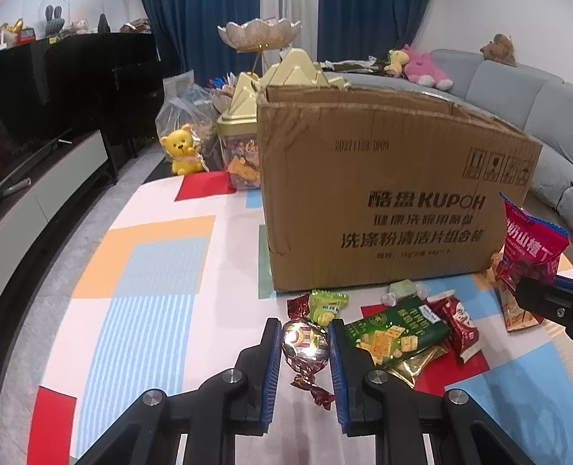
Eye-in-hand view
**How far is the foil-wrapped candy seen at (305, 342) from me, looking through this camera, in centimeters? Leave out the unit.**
10.5

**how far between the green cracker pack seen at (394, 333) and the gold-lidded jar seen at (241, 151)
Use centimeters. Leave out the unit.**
28.2

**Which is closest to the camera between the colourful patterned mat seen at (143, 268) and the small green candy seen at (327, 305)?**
small green candy

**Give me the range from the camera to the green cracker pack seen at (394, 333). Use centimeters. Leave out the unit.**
17.0

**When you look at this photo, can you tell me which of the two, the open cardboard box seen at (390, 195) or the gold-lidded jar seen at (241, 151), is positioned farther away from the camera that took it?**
gold-lidded jar

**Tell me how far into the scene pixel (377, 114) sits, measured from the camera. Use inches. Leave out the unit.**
5.2

